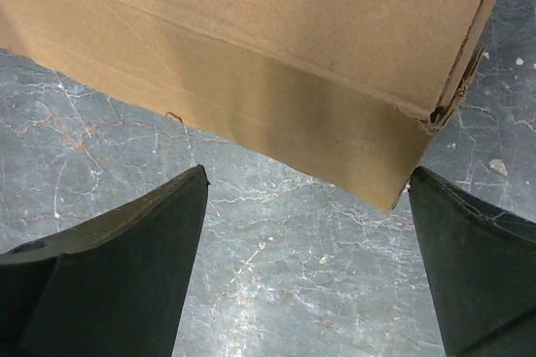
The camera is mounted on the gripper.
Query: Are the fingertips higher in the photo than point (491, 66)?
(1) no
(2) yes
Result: 1
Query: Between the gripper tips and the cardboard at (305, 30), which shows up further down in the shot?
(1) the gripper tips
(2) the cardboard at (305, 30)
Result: 1
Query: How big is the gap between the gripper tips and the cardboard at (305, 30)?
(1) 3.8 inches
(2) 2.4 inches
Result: 2
